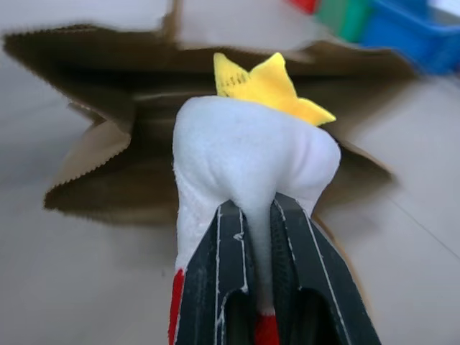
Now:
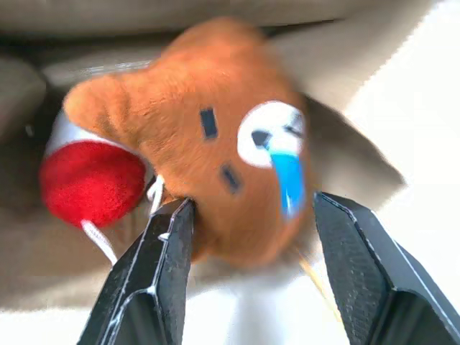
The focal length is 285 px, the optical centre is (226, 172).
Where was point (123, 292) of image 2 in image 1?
on the gripper
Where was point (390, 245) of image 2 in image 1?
on the gripper
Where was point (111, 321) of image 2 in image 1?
on the gripper
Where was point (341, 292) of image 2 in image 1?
on the gripper
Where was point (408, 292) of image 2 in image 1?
on the gripper
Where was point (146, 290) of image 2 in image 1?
on the gripper
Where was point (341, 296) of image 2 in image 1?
on the gripper
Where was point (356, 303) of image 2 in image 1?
on the gripper
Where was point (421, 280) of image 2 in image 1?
on the gripper
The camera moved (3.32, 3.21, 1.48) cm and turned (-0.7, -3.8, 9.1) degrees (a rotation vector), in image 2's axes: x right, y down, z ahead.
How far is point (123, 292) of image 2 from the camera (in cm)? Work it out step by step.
In image 1: it moves with the camera, so can't triangulate
Depth ≈ 6.1 cm
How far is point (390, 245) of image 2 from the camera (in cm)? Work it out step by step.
In image 1: it moves with the camera, so can't triangulate
Depth ≈ 6.7 cm
